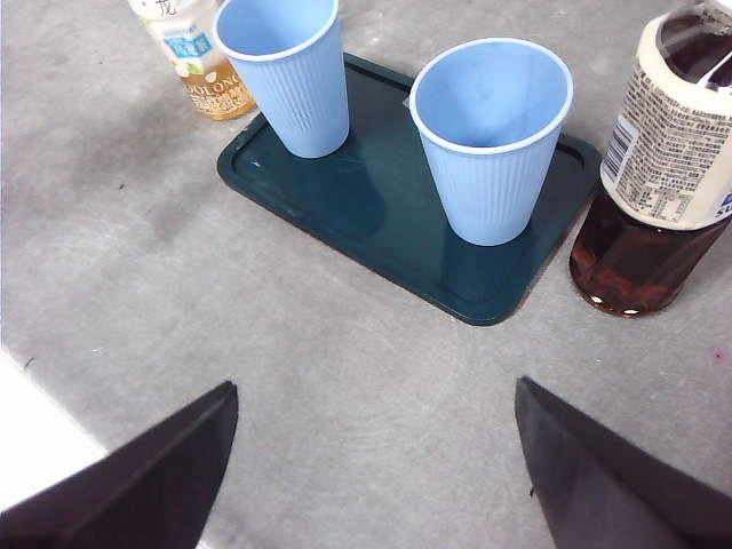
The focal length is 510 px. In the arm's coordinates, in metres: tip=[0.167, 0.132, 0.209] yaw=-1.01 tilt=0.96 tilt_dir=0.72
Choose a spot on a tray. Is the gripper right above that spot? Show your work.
Tray: at (367, 199)
Going straight down, the gripper lands at: (449, 514)
Offset right in the image ≈ -0.044 m
Offset up in the image ≈ 0.213 m
Image right, in the arm's axes = (cos(yaw), sin(yaw)) = (cos(-1.01), sin(-1.01)) = (0.532, -0.847)
Image up, in the arm's axes = (-sin(yaw), cos(yaw)) = (0.847, 0.532)
Move = offset right · image right + offset up · image up = -0.044 · (0.532, -0.847) + 0.213 · (0.847, 0.532) = (0.157, 0.151) m
New position = tip + move = (0.167, 0.132) + (0.157, 0.151) = (0.324, 0.283) m
Length of the move = √(0.157² + 0.151²) = 0.218 m
Lined up (within 0.02 m)? 0.218 ≥ 0.02, so no
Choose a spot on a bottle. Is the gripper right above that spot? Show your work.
Bottle: at (661, 208)
Going straight down, the gripper lands at: (449, 514)
Offset right in the image ≈ 0.107 m
Offset up in the image ≈ 0.102 m
Image right, in the arm's axes = (cos(yaw), sin(yaw)) = (cos(-1.01), sin(-1.01)) = (0.532, -0.847)
Image up, in the arm's axes = (-sin(yaw), cos(yaw)) = (0.847, 0.532)
Move = offset right · image right + offset up · image up = 0.107 · (0.532, -0.847) + 0.102 · (0.847, 0.532) = (0.143, -0.036) m
New position = tip + move = (0.167, 0.132) + (0.143, -0.036) = (0.310, 0.096) m
Length of the move = √(0.143² + (-0.036)²) = 0.147 m
Lined up (within 0.02 m)? 0.147 ≥ 0.02, so no
